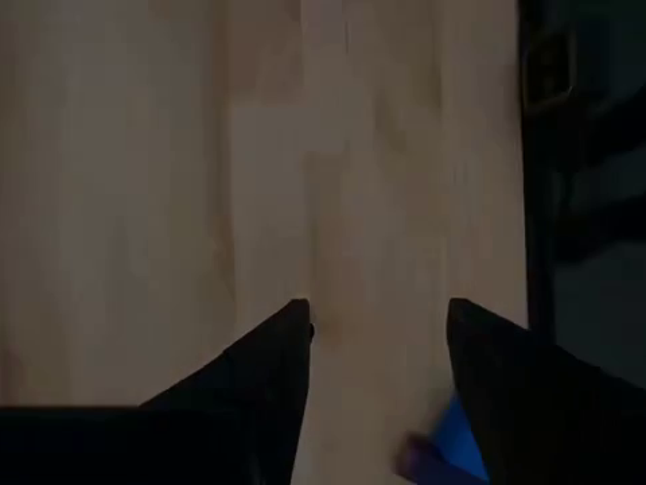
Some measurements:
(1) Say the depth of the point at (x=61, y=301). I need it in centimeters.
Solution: Depth: 26.6 centimetres.
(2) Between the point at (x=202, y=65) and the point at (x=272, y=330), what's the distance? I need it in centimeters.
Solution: My estimate is 23.7 centimetres.
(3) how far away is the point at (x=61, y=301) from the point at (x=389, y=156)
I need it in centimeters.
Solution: Roughly 22.1 centimetres.
